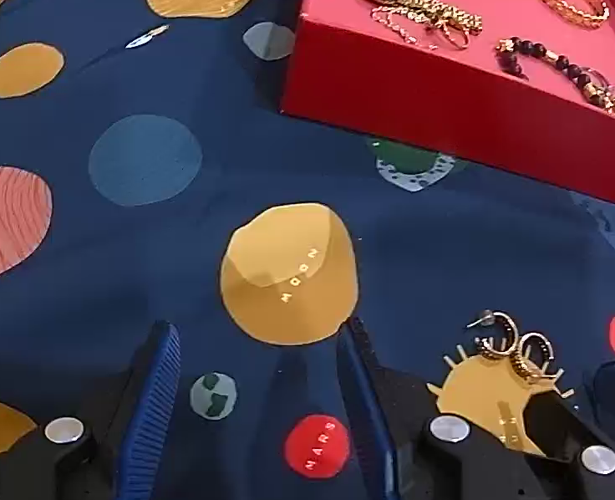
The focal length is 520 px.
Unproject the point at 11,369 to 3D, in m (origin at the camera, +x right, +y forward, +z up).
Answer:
(-0.087, 0.133, -0.038)

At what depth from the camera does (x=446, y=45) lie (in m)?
0.238

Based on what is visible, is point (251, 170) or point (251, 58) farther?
point (251, 58)

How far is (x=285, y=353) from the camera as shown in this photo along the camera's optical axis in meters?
0.157

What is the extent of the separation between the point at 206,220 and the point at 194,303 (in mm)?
30

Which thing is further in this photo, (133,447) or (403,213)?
(403,213)

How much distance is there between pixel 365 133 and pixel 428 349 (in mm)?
87

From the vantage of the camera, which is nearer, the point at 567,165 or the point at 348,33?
the point at 348,33

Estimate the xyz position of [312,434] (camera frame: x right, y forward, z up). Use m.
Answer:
(0.002, 0.148, -0.055)

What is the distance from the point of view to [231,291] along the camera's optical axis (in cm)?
16.0

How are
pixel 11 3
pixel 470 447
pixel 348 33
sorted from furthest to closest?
pixel 11 3 > pixel 348 33 > pixel 470 447

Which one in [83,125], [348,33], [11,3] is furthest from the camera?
[11,3]

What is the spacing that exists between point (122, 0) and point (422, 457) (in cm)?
22.9

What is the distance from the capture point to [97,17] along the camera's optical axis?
0.671 feet

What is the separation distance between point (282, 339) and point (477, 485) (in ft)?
0.317

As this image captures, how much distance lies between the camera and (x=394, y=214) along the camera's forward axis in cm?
18.1

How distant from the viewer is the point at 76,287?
0.150 metres

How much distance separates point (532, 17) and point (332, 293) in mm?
229

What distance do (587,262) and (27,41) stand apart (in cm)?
26.2

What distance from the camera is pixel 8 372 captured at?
13.3 centimetres

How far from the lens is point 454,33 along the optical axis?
0.805 feet

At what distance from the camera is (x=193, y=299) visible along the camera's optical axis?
0.515 ft

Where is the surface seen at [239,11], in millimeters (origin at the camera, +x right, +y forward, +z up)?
(-31, 221, 111)
